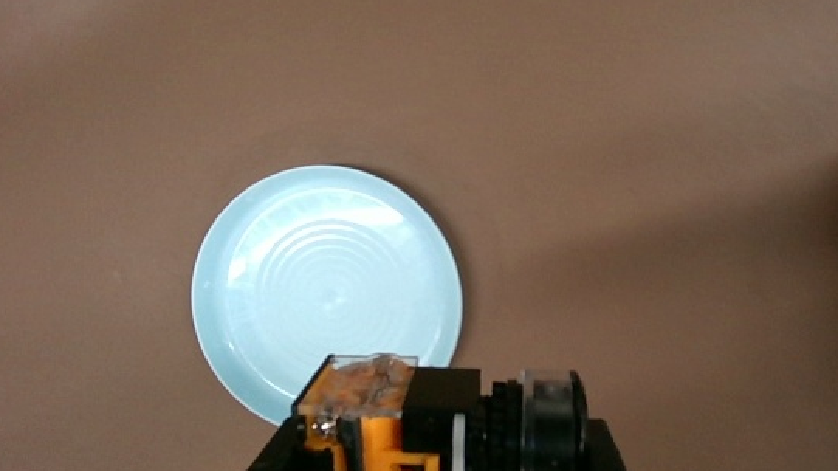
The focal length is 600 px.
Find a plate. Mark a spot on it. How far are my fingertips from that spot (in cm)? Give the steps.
Where the fingertips would meet: at (444, 464), depth ≈ 16.4 cm
Plate: at (324, 262), depth ≈ 41.7 cm
Ahead = object depth - fingertip depth = 41.7 - 16.4 = 25.3 cm
Right of the fingertips ≈ -9.9 cm
Down from the fingertips ≈ -4.5 cm
Total distance = √(ahead² + right² + down²) = √(25.3² + (-9.9)² + (-4.5)²) = 27.5 cm
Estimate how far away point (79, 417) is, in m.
0.439
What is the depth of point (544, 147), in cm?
40.9
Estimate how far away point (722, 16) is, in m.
0.397
